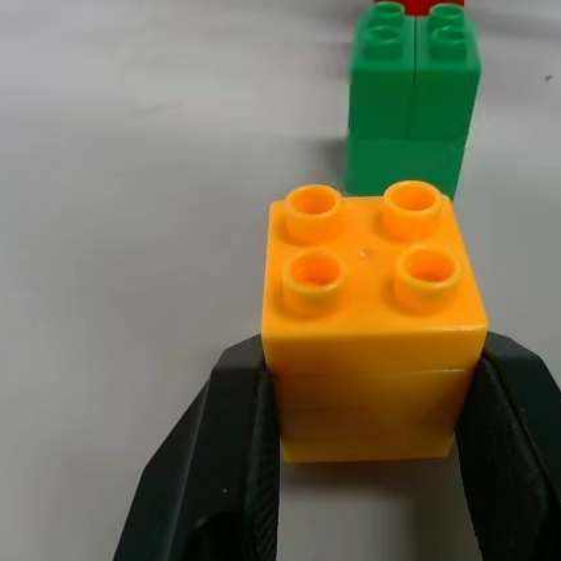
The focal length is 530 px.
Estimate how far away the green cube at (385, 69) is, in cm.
12.2
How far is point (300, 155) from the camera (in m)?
0.16
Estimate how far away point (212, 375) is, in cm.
7.6
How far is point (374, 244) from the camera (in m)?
0.09
